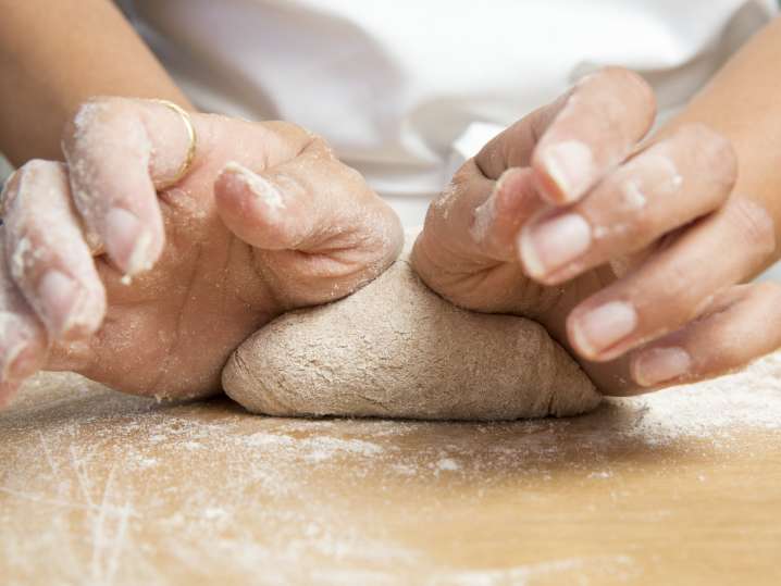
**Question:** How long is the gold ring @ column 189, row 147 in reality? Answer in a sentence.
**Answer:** The maximum extent of the gold ring @ column 189, row 147 is roughly 2 cm.

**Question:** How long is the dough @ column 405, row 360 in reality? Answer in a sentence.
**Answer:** The maximum extent of the dough @ column 405, row 360 is roughly 9 cm.

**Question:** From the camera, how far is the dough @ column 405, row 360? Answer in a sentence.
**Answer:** The dough @ column 405, row 360 appears at a camera distance of 32 cm.

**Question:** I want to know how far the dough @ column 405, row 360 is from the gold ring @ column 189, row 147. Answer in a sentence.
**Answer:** The estimated distance from the gold ring @ column 189, row 147 to the dough @ column 405, row 360 is 8 cm.

